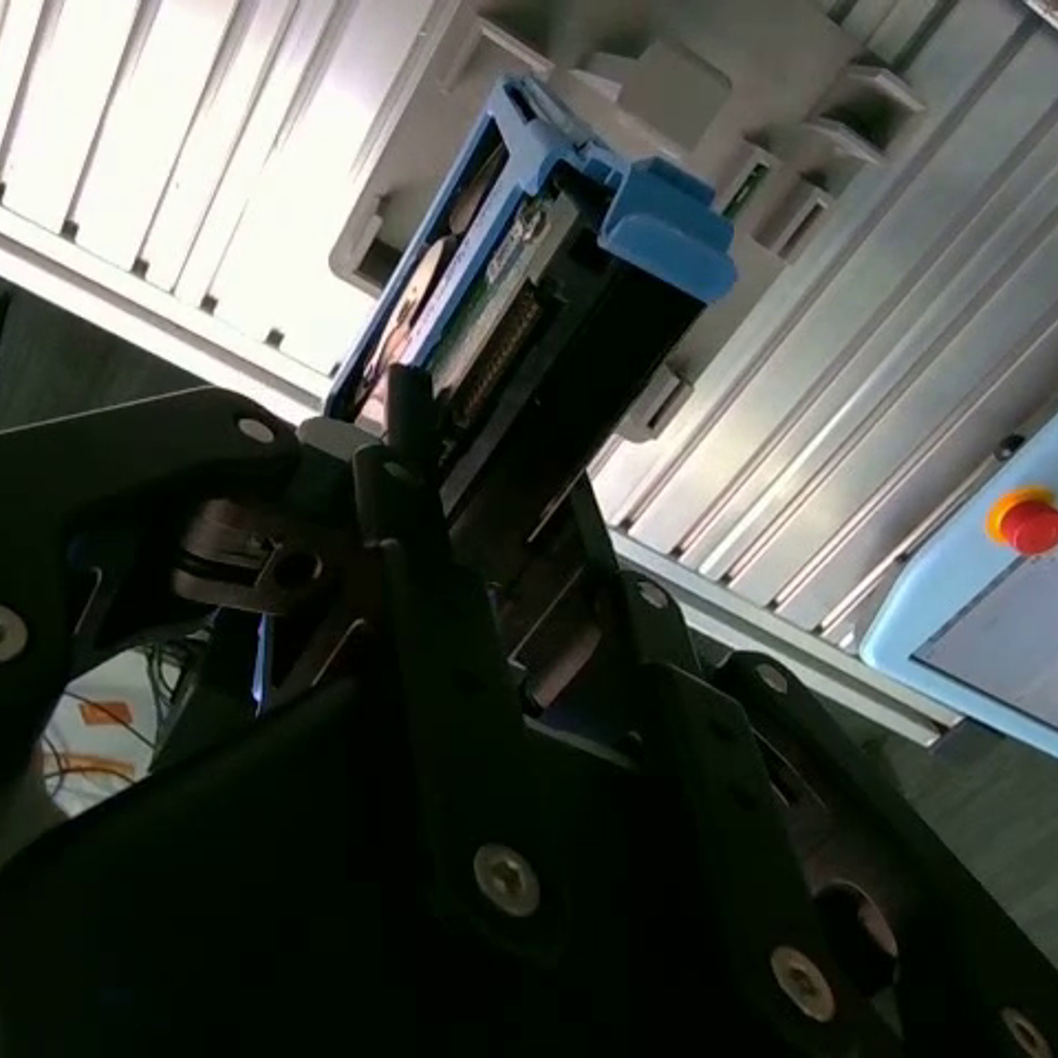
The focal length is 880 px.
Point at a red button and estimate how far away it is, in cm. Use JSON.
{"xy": [1030, 527], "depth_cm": 46.5}
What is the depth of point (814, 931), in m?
0.076
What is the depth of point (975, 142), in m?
0.422
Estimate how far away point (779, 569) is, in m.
0.551
